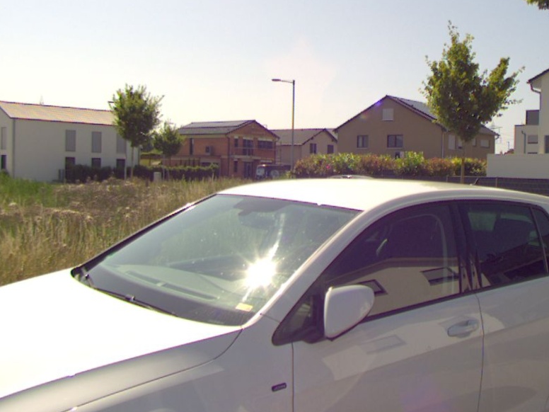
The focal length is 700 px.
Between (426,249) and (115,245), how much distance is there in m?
1.57

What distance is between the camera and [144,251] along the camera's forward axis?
3.69 meters

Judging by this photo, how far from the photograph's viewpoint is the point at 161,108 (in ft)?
116

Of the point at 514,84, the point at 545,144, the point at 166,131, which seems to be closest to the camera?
the point at 514,84

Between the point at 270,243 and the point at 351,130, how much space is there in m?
72.4

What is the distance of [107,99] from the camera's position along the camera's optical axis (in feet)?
115

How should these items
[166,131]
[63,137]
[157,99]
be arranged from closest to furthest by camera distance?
1. [157,99]
2. [166,131]
3. [63,137]

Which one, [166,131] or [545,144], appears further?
[166,131]

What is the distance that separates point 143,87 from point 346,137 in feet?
140

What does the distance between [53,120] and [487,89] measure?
194 feet

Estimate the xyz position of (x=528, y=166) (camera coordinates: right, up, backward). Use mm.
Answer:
(10937, 1632, -29727)

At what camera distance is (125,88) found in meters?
36.0

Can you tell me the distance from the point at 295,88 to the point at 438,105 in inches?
718

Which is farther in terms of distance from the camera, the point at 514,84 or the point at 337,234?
the point at 514,84

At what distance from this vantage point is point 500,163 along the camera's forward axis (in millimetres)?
30673

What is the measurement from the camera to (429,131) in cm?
6945

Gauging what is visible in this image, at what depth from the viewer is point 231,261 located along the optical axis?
415cm

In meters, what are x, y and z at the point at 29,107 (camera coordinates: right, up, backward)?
(-24.73, 9.60, -72.18)

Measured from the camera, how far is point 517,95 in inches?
796

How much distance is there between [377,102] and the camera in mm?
73370

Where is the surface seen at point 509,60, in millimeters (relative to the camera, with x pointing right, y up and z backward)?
(6995, 4175, -20548)

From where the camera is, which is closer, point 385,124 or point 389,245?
point 389,245

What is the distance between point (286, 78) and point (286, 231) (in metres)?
34.3
